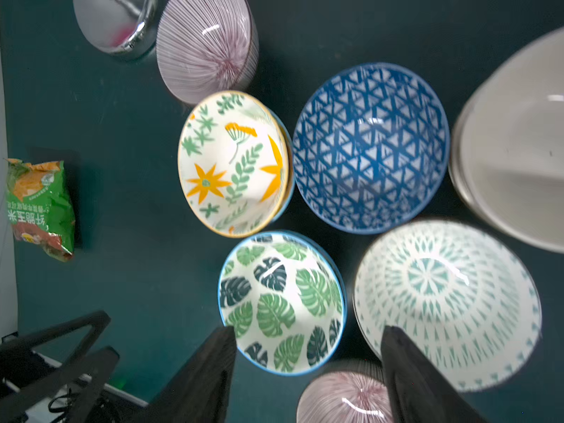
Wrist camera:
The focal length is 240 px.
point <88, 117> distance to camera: 389 millimetres
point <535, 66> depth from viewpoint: 129 millimetres
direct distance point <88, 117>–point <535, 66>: 524 millimetres
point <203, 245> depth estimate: 325 millimetres
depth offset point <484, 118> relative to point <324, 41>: -99 millimetres
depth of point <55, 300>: 451 millimetres
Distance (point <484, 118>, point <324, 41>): 173 millimetres
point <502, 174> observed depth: 170 millimetres
